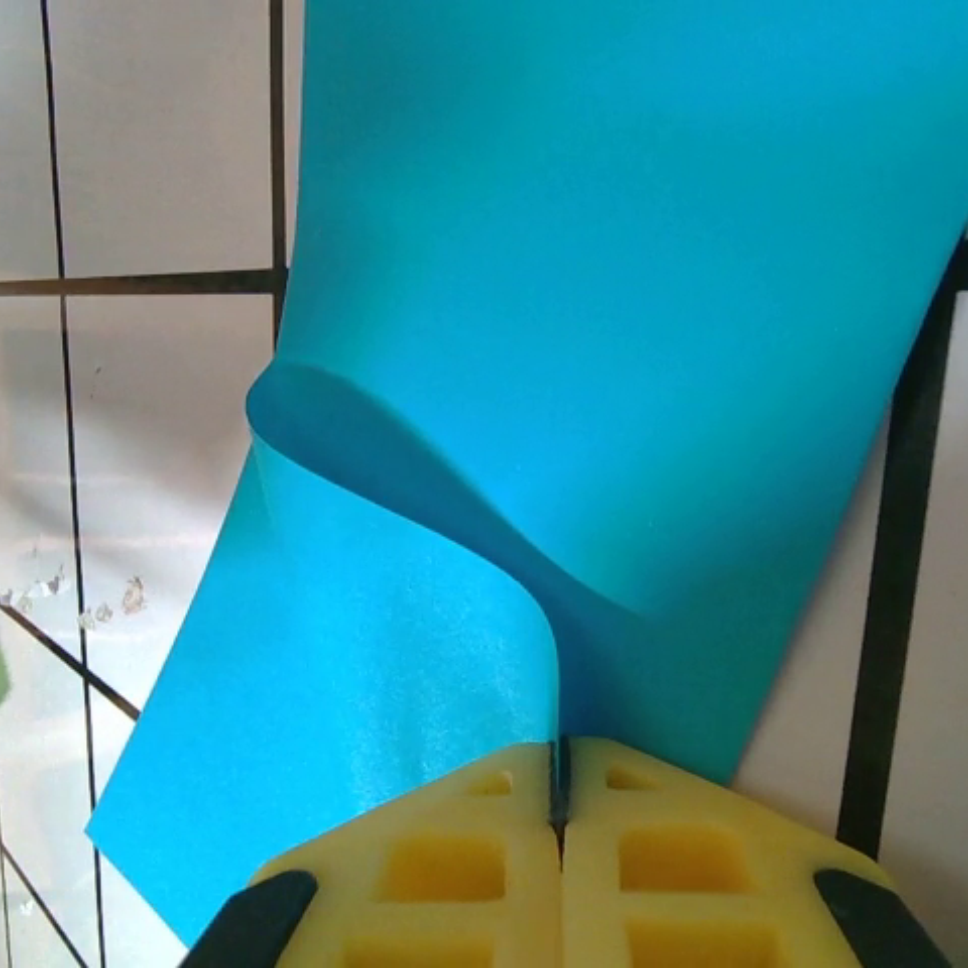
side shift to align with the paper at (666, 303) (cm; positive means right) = 1.0
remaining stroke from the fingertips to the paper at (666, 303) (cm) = 1.1
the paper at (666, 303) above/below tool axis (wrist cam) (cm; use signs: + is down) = -5.4
